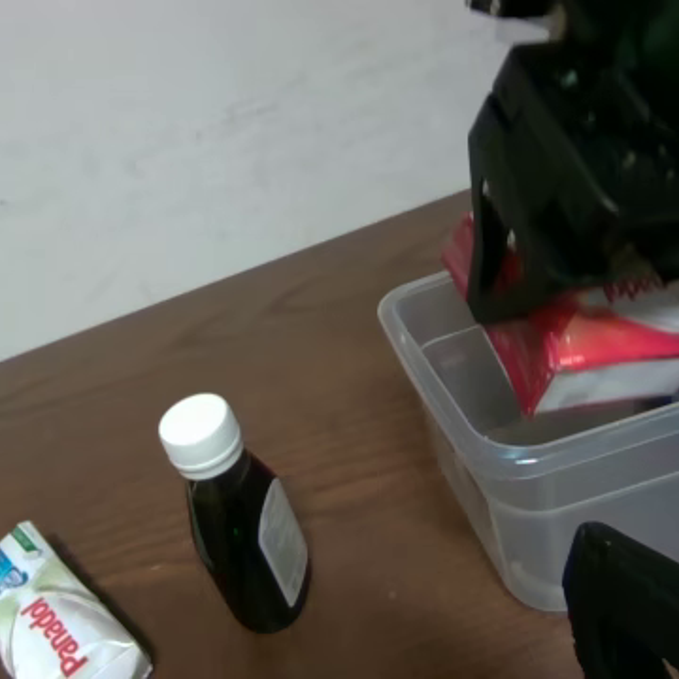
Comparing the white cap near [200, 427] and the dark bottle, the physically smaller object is the white cap.
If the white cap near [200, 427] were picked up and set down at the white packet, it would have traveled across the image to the left.
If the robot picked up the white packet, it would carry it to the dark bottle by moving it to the right in the frame.
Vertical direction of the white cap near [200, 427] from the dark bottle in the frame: up
